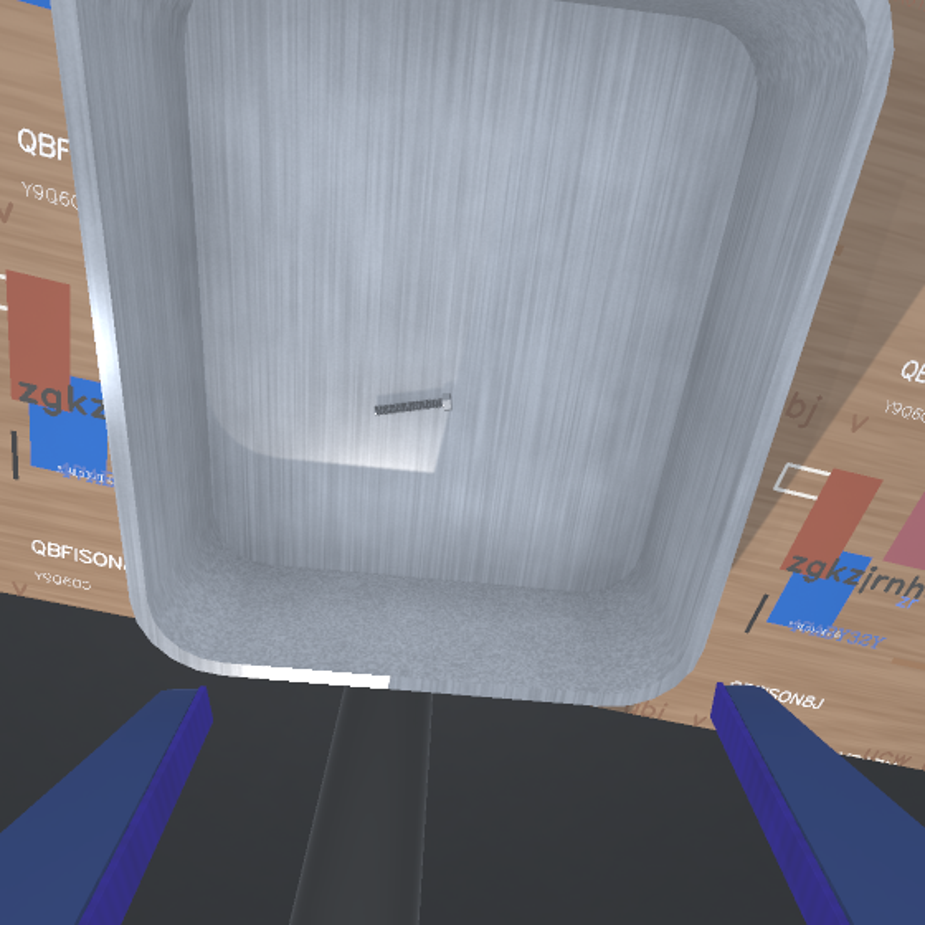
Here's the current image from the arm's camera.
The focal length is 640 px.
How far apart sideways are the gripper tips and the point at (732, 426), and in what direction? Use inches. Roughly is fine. right 3 in
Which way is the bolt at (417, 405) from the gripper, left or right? left
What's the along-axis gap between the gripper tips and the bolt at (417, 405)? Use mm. ~168 mm
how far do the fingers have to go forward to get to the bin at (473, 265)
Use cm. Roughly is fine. ~17 cm
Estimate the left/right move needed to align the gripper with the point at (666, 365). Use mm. right 78 mm
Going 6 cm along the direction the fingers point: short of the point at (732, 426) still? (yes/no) yes
